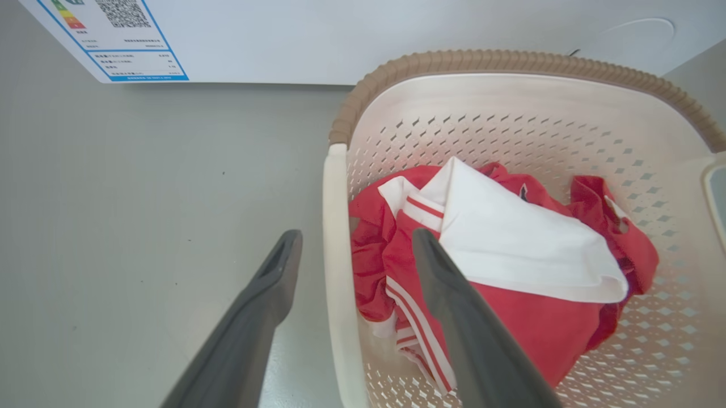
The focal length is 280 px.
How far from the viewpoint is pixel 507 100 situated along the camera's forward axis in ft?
0.650

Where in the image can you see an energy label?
(135,56)

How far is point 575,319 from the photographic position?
17.7cm

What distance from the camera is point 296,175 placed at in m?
0.276

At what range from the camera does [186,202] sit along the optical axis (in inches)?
10.17

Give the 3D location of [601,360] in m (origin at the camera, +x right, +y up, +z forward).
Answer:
(0.205, -0.140, 0.225)

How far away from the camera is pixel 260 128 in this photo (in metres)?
0.286

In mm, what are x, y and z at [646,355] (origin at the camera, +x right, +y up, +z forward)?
(234, -131, 212)

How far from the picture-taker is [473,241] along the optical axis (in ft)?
0.605

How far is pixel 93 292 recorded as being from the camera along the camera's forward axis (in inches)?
8.93

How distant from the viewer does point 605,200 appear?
9.22 inches

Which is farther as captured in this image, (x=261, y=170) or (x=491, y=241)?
(x=261, y=170)

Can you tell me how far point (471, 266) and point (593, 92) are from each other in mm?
156

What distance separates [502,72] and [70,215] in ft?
1.218

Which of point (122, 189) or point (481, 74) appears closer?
point (481, 74)

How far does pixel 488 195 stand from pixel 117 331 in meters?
0.314

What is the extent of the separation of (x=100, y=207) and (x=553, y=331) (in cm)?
37.9
